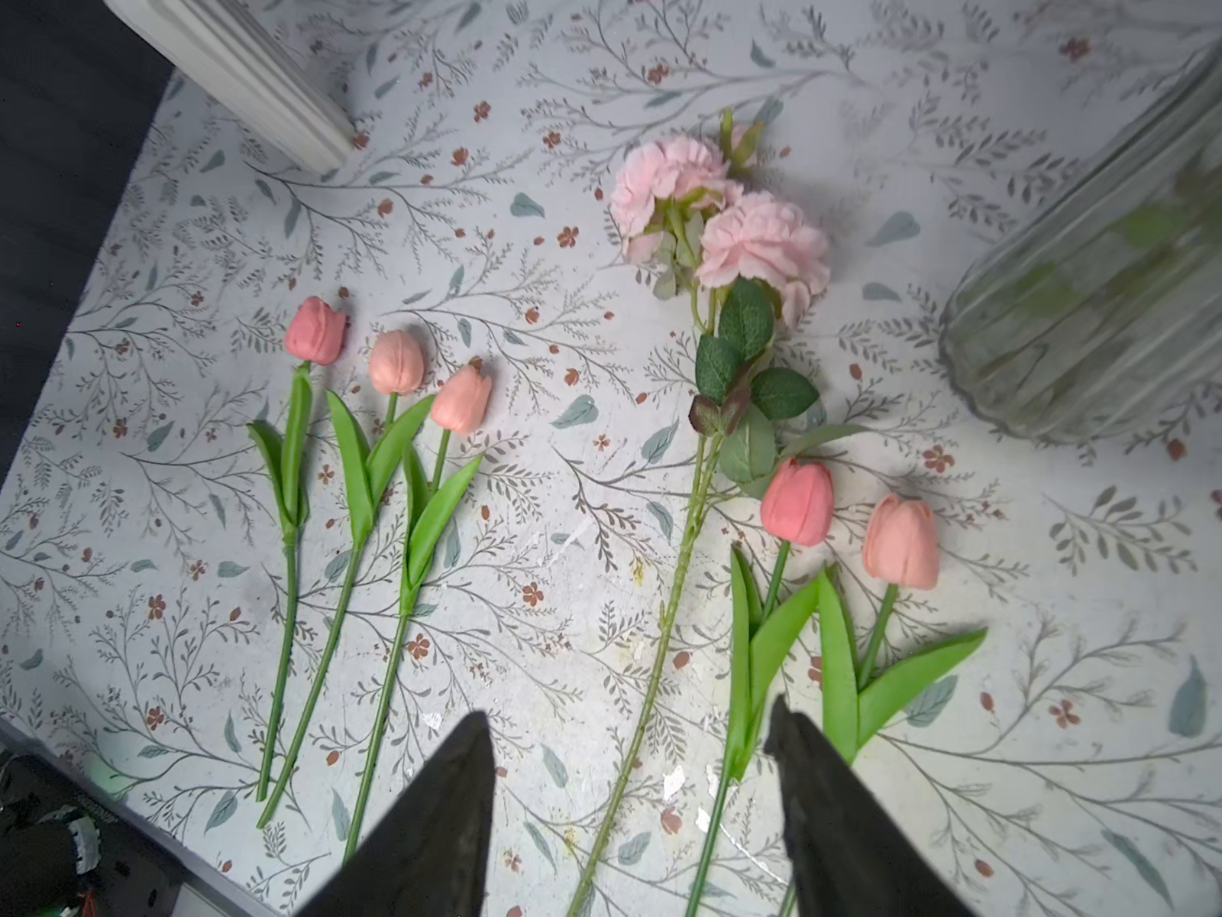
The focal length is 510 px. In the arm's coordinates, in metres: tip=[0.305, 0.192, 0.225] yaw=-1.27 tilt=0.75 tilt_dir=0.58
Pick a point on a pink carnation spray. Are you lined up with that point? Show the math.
Pink carnation spray: at (724, 221)
Going straight down, the gripper lands at: (736, 643)
Offset right in the picture ≈ 0.005 m (measured in the arm's xy plane; from this camera angle, the point appears left of the landing spot)
Offset up in the picture ≈ 0.212 m
Picture right, in the arm's axes = (cos(yaw), sin(yaw)) = (cos(-1.27), sin(-1.27)) = (0.296, -0.955)
Picture up, in the arm's axes = (-sin(yaw), cos(yaw)) = (0.955, 0.296)
Move = offset right × picture right + offset up × picture up = 0.005 × (0.296, -0.955) + 0.212 × (0.955, 0.296) = (0.204, 0.058) m
Target = tip + move = (0.305, 0.192) + (0.204, 0.058) = (0.509, 0.250) m
Distance to move = √(0.204² + 0.058²) = 0.212 m
Lined up (within 0.02 m)? 0.212 ≥ 0.02, so no
